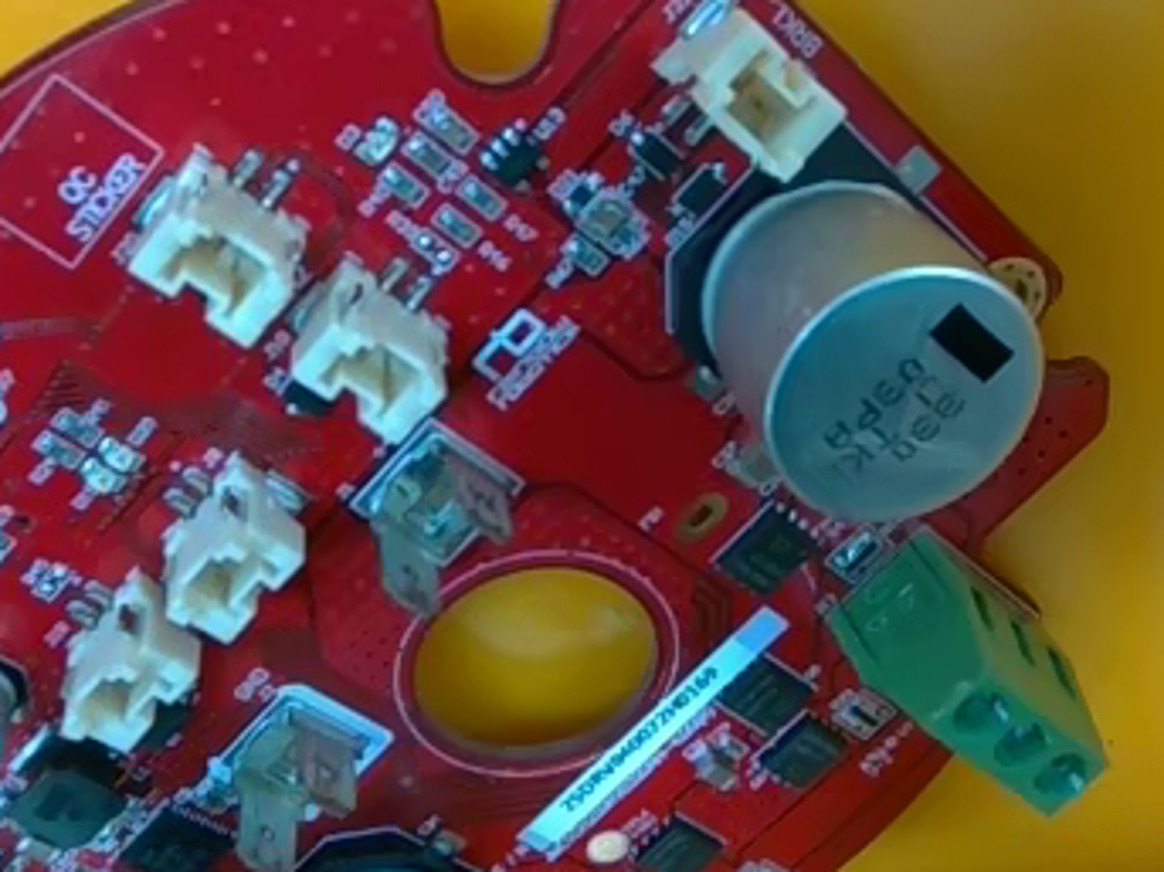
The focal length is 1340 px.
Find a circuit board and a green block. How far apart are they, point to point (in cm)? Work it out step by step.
Circuit board: pixel (52, 432), depth ≈ 8.3 cm
Green block: pixel (968, 666), depth ≈ 9.0 cm
Gap in the image plane ≈ 6.1 cm
Depth gap = 9.0 - 8.3 = 0.7 cm
Straight-line distance = √(gap in the image plane² + depth gap²) = √(6.1² + 0.7²) = 6.1 cm
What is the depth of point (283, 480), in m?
0.087
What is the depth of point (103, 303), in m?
0.080
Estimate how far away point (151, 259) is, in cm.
7.2
